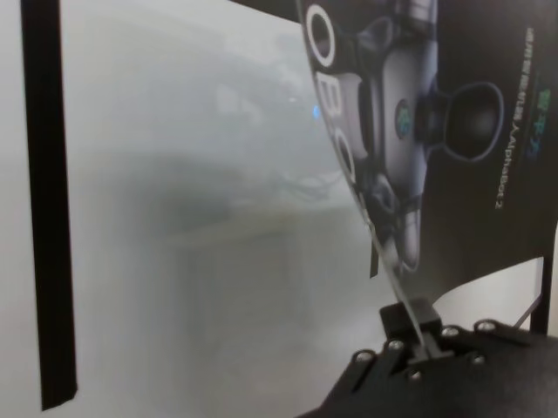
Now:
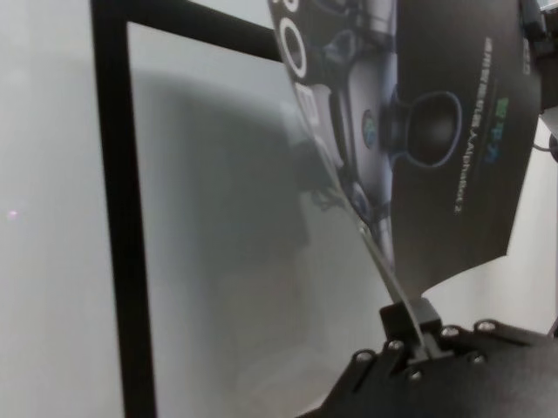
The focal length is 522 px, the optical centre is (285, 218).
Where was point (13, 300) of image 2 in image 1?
out of view
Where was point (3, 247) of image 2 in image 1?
out of view
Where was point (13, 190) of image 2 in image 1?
out of view
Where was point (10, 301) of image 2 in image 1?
out of view
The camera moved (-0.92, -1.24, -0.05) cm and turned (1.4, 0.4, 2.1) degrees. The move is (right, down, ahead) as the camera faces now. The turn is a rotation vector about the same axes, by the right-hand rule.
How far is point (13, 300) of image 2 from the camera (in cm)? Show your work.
In image 1: out of view, so can't triangulate
Estimated depth ~ 20.9 cm
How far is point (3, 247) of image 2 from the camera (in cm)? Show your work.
In image 1: out of view, so can't triangulate
Estimated depth ~ 20.5 cm
